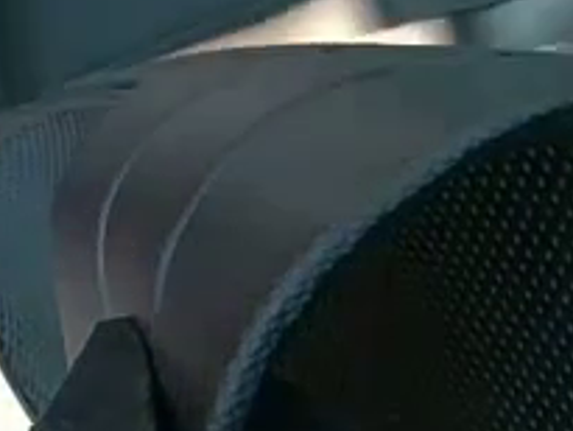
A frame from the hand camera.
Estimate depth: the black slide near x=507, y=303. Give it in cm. 14.6 centimeters
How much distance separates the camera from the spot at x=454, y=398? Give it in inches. 5.9 inches
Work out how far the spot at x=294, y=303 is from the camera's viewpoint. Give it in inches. 3.2 inches
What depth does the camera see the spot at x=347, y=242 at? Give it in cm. 8.1 centimeters
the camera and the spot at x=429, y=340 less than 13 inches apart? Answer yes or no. yes
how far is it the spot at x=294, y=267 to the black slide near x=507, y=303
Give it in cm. 7.2 centimeters
